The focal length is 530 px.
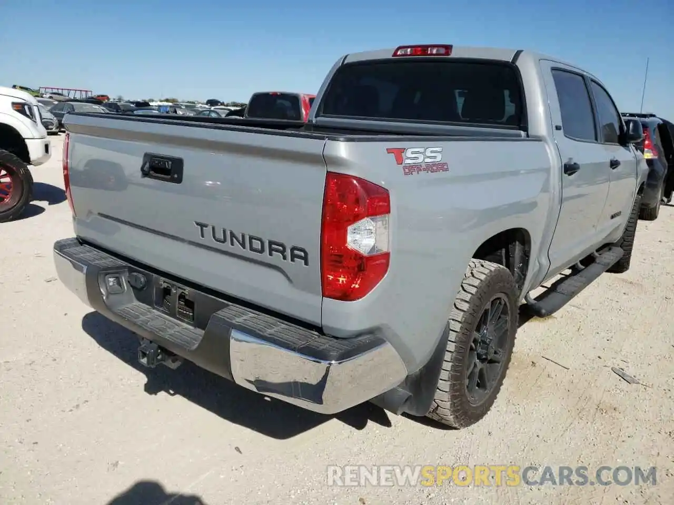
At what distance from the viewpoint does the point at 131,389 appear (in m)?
3.21

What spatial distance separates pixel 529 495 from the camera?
8.33 ft

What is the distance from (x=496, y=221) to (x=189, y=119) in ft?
7.12

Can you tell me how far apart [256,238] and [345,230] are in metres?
0.43

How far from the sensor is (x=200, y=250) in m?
2.43

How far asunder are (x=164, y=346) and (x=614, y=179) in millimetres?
3890

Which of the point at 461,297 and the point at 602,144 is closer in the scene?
the point at 461,297

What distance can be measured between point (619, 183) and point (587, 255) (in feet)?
2.55

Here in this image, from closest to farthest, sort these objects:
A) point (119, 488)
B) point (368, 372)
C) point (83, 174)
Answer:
point (368, 372) → point (119, 488) → point (83, 174)

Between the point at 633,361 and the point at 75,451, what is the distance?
3768 mm

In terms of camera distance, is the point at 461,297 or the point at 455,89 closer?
the point at 461,297

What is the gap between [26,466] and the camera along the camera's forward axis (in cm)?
251

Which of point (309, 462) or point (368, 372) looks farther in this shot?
point (309, 462)

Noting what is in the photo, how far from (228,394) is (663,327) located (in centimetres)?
379

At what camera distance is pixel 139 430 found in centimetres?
283

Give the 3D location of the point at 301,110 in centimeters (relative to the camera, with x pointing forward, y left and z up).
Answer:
(1110, 73, 299)

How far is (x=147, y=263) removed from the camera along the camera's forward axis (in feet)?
8.98

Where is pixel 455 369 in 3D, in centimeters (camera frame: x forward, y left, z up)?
(263, -59, -58)

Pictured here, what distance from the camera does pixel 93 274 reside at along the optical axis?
2.71 metres

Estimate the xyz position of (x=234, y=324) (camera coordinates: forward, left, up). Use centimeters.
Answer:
(216, 42, -29)

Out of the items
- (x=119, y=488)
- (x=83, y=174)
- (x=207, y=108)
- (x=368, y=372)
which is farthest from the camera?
(x=207, y=108)

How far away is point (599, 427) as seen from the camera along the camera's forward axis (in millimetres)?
3096

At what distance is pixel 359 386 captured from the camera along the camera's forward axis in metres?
2.02
